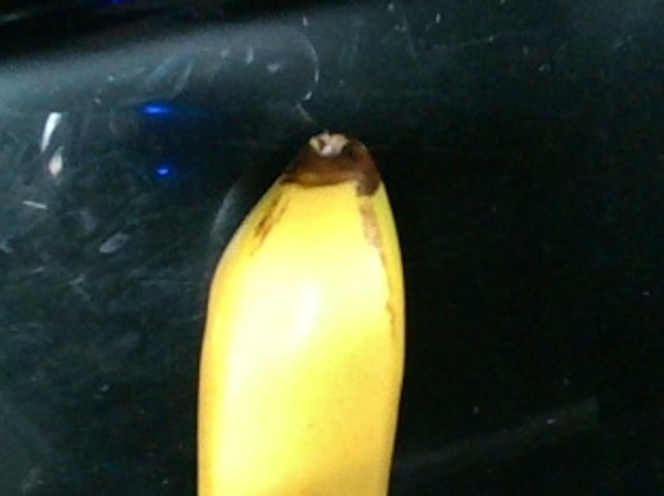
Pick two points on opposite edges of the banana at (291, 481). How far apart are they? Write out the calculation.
True size ≈ 3.1 cm
Opposite edges: (201, 479), (388, 484)
Apparent size = √((388 - 201)² + (484 - 479)²) = 187 px
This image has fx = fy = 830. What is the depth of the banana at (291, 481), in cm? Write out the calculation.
Distance from the camera = focal length · true size / apparent size = 830 · 3.1 / 187 = 13.8 cm
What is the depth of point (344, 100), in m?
0.153
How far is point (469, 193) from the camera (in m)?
0.164
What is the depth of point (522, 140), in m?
0.162
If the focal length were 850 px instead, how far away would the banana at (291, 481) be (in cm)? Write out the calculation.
Distance from the camera = focal length · true size / apparent size = 850 · 3.1 / 187 = 14.1 cm
